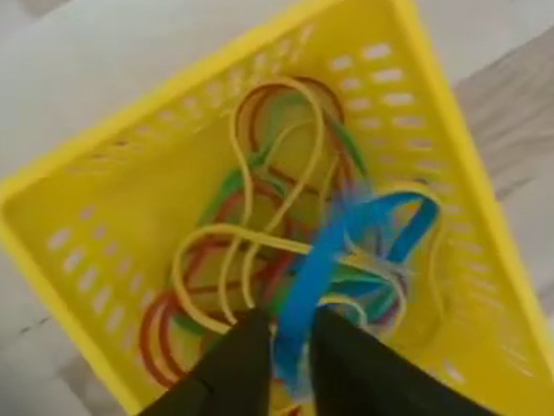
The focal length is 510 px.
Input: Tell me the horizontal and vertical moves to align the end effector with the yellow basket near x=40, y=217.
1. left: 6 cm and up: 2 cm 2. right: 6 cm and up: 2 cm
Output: 1
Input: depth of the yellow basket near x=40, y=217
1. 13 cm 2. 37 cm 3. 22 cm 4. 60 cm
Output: 1
